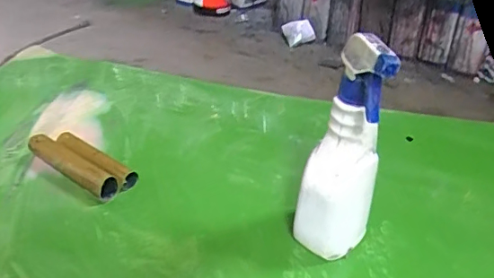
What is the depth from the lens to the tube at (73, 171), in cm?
62.1
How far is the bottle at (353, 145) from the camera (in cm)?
48.3
